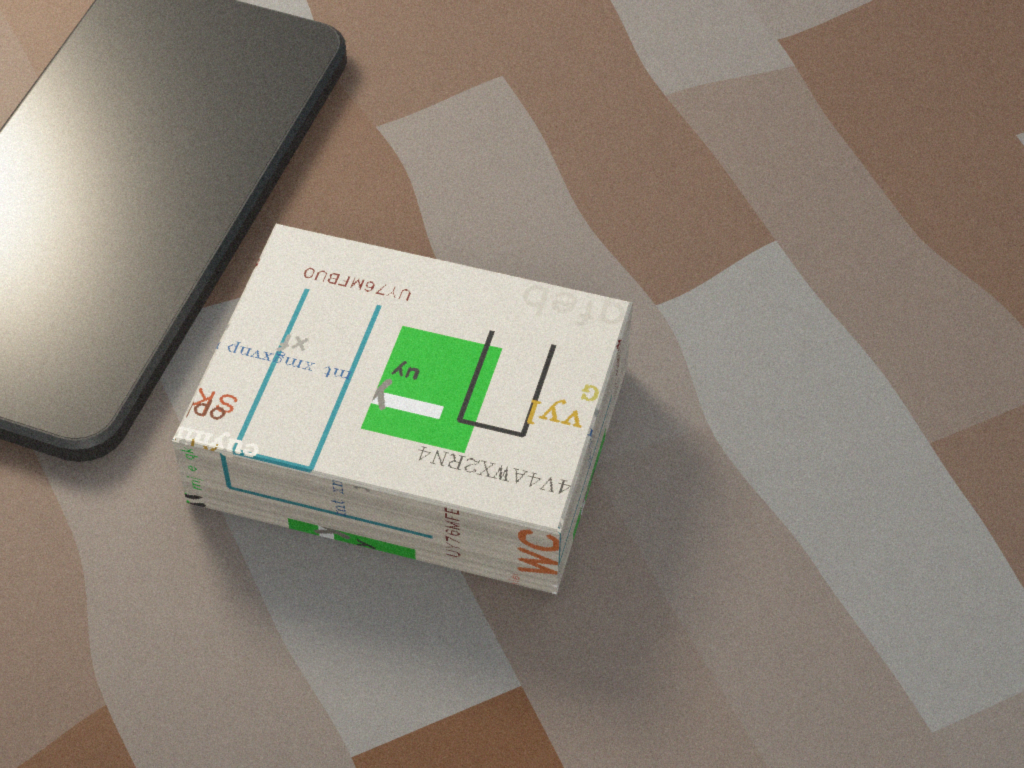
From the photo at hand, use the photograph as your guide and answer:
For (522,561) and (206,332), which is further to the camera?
(206,332)

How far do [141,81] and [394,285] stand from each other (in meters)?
0.11

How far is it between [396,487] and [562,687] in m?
0.06

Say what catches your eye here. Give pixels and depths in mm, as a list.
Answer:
- box (408,406): 422 mm

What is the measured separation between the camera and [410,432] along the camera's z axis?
0.42 meters

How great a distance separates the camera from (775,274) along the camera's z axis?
480mm

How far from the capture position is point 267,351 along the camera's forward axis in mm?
431

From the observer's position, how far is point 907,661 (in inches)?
16.30

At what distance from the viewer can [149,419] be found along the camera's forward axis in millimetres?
451

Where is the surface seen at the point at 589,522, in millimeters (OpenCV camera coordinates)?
(18, 32, 435)

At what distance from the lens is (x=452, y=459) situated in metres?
0.41

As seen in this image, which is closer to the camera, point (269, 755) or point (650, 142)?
point (269, 755)

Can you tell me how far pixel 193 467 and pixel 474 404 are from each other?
0.06 metres

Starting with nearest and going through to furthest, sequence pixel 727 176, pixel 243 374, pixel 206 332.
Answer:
1. pixel 243 374
2. pixel 206 332
3. pixel 727 176

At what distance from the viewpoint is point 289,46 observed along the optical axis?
0.52 meters

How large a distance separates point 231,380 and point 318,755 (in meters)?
0.09

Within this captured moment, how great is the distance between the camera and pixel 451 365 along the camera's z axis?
0.43 meters

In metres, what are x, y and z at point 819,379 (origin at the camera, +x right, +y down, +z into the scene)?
(0.074, -0.001, 0.460)
